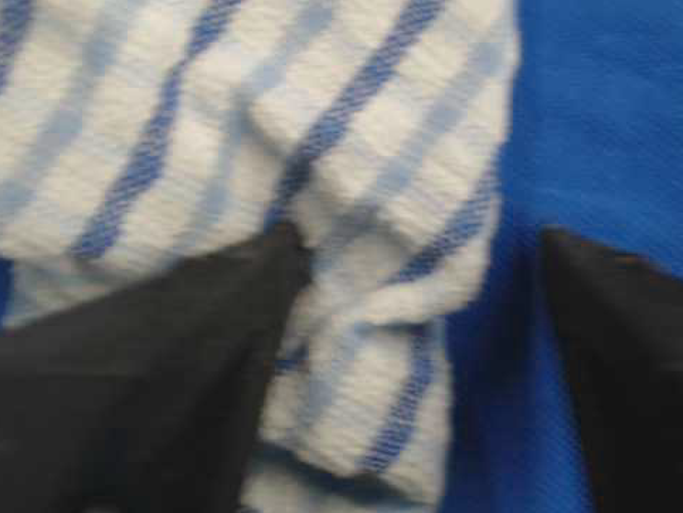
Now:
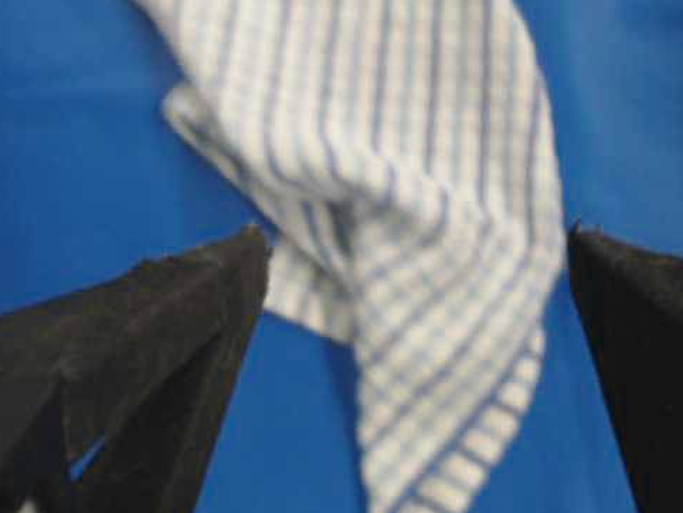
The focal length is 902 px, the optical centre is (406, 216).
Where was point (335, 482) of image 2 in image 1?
out of view
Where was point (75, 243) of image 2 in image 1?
out of view
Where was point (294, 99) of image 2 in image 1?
out of view
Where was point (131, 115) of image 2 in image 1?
out of view
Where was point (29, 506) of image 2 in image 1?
on the gripper
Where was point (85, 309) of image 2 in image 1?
on the gripper
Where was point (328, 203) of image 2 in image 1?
out of view
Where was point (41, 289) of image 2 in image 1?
out of view
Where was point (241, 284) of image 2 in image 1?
on the gripper
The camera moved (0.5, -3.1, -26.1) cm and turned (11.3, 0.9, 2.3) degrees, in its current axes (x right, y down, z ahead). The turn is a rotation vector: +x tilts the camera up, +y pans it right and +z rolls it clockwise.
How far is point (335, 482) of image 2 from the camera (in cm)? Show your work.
Match in image 1: out of view, so can't triangulate
Estimated depth: about 40.9 cm
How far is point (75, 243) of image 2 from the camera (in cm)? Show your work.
Match in image 1: out of view, so can't triangulate
Estimated depth: about 44.8 cm
